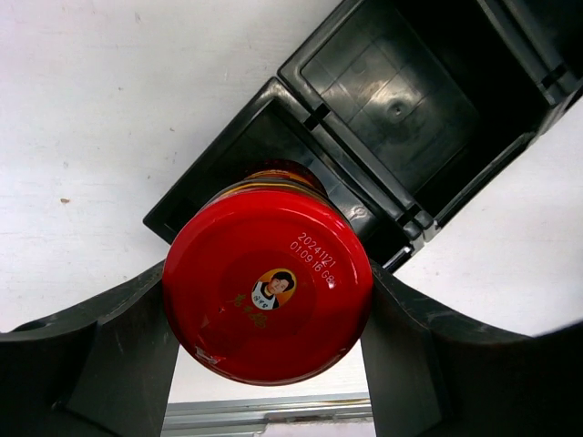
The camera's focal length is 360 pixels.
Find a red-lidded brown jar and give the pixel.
(269, 287)
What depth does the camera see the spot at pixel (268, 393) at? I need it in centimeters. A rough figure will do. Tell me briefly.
Looks like 36 centimetres.
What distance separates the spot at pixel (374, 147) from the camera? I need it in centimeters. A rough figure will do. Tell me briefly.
Around 30 centimetres.
